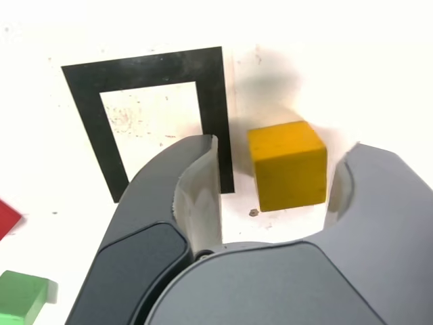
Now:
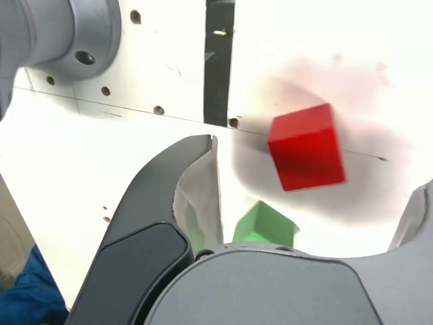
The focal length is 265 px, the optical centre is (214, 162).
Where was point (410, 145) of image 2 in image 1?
[62, 198]
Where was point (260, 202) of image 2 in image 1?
[5, 271]
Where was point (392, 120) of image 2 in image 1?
[33, 183]
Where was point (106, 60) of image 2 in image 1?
out of view
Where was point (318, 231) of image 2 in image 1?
[70, 278]
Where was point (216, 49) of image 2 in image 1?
out of view
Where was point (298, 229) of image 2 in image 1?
[56, 282]
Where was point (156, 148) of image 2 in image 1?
out of view
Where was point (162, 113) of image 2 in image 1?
out of view
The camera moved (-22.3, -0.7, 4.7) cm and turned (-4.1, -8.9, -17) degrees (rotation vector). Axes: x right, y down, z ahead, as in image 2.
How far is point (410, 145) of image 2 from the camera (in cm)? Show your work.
Match in image 1: (62, 198)
Lens distortion: small
With the camera's turn undone = (62, 198) rotated by (4.1, 8.9, 17) degrees = (111, 140)
Disparity in x = 111 - 410 = -299 px
Pixels from centre = 111 - 214 = -103 px
Depth = (focal length · move right - pixels from centre · move ahead) / disparity = (265 · (-22.3) - (-103) · 4.7) / (-299) = (-5909.5 - (-484.1)) / (-299) = -5425.4 / (-299) = 18.1 cm
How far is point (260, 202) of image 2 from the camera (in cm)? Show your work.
Match in image 1: (5, 271)
Lens distortion: small
With the camera's turn undone = (5, 271) rotated by (4.1, 8.9, 17) degrees = (51, 188)
Disparity in x = 51 - 260 = -209 px
Pixels from centre = 51 - 214 = -163 px
Depth = (focal length · move right - pixels from centre · move ahead) / disparity = (265 · (-22.3) - (-163) · 4.7) / (-209) = (-5909.5 - (-766.1)) / (-209) = -5143.4 / (-209) = 24.6 cm
